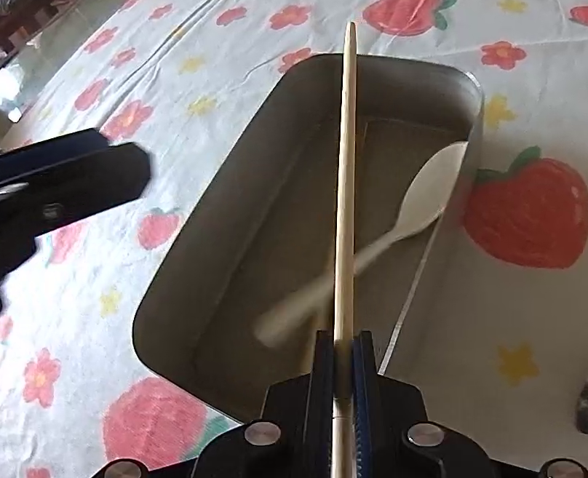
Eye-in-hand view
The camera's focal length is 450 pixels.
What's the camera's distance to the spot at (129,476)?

2.7 in

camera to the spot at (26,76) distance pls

23.3 in

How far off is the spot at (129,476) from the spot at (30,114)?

22.6 in

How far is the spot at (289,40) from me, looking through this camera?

14.9 in

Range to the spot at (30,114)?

19.7 in

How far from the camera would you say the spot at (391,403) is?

3.6 in

